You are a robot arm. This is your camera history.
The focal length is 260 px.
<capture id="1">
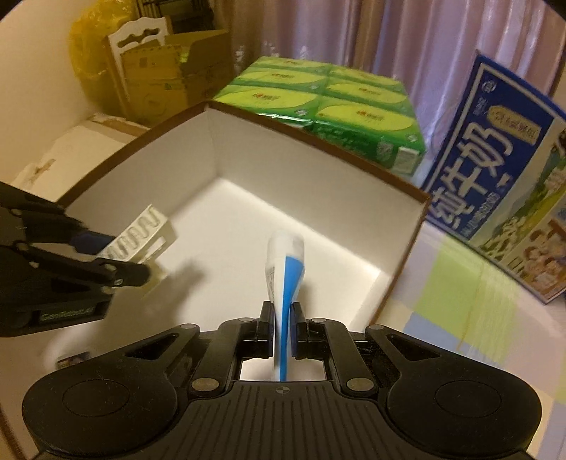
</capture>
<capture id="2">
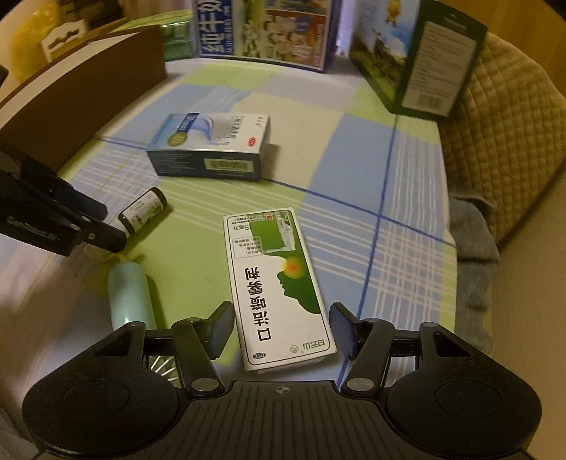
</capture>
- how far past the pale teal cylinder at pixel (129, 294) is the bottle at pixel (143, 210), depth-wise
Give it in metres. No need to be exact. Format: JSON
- {"answer_m": 0.05}
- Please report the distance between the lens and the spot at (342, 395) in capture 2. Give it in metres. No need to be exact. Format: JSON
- {"answer_m": 0.05}
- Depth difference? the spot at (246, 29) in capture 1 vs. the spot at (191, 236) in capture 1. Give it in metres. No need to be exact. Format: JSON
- {"answer_m": 0.82}
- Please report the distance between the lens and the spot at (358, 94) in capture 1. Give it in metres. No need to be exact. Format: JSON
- {"answer_m": 0.31}
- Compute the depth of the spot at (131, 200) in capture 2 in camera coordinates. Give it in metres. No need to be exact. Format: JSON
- {"answer_m": 0.24}
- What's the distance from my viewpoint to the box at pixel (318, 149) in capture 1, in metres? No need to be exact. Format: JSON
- {"answer_m": 0.21}
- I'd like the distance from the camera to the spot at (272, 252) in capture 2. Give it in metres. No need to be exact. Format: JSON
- {"answer_m": 0.17}
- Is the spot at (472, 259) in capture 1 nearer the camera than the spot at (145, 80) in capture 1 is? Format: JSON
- {"answer": true}
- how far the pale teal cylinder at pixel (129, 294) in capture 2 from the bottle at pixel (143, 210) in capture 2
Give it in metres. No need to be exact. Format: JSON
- {"answer_m": 0.08}
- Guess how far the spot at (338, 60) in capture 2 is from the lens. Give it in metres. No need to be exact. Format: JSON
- {"answer_m": 0.47}
